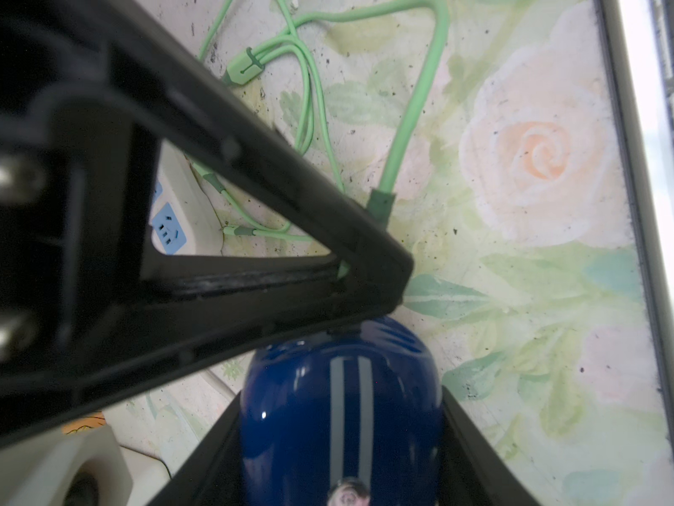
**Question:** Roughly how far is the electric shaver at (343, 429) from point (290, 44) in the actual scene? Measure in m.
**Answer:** 0.190

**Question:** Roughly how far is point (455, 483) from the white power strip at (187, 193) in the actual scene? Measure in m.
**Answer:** 0.235

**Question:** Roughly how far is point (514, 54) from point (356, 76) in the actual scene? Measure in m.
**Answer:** 0.077

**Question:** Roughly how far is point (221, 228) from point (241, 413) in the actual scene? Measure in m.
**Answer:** 0.192

